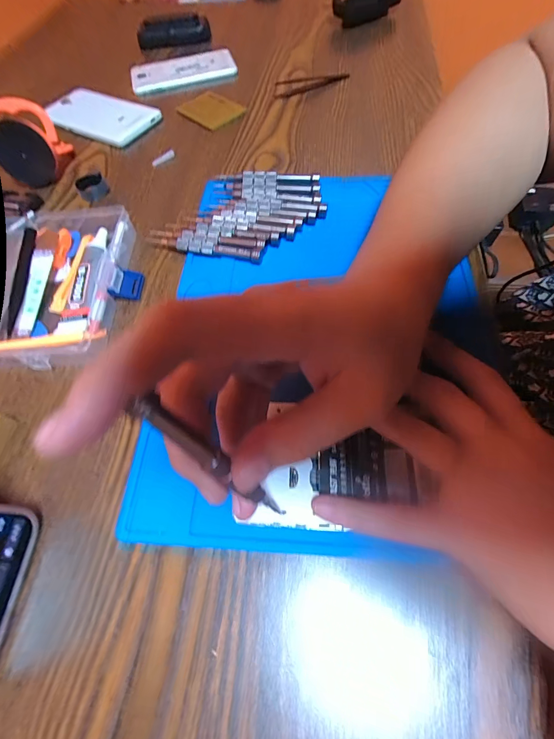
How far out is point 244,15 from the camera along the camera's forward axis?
0.65 m

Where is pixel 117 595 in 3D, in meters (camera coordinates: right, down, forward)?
(-0.084, 0.119, 0.170)

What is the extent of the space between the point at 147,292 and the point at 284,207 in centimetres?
14.2

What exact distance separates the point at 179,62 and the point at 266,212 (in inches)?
14.11

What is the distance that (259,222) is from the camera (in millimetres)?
286

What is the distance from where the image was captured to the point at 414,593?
6.34 inches

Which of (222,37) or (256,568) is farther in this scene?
(222,37)

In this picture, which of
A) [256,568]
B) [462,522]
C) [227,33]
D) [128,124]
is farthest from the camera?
[227,33]

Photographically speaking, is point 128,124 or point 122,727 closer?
point 122,727

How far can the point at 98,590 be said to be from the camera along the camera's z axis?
6.74 inches

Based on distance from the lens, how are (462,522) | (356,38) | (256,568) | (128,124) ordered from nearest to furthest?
(462,522)
(256,568)
(128,124)
(356,38)

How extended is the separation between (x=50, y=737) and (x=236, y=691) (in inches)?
3.37

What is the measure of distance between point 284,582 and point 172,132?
0.47m

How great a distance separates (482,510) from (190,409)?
5.28 inches

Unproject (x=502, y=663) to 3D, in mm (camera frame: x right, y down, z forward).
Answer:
(103, 134, 147)

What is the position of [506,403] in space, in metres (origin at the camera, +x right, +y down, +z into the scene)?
(0.122, 0.018, 0.172)

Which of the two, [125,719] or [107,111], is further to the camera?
[107,111]

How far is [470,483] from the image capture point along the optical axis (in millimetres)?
151

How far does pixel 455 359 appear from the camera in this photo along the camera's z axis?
197 mm

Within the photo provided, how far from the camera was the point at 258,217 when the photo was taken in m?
0.29

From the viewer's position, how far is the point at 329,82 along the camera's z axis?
0.42 metres

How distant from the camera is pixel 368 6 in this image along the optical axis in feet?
1.63
